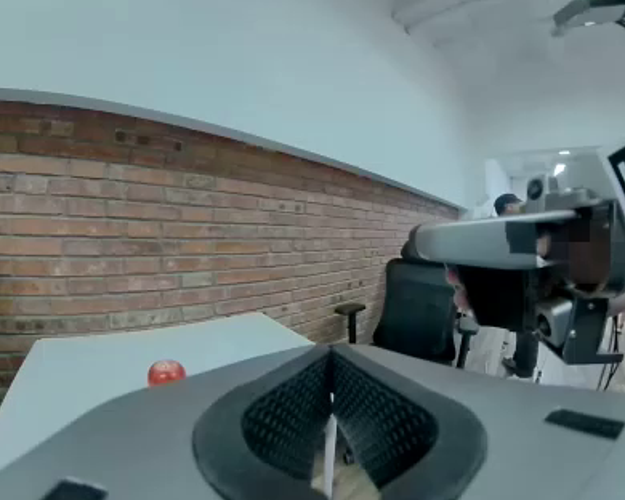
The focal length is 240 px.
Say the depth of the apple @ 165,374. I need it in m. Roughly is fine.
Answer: 0.4 meters
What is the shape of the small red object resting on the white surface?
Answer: The small red object is round.
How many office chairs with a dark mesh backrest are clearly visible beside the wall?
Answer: There is one such office chair visible.
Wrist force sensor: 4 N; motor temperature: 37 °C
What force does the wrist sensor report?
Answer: The wrist force sensor reports 4 N.
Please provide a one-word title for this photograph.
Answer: Workspace
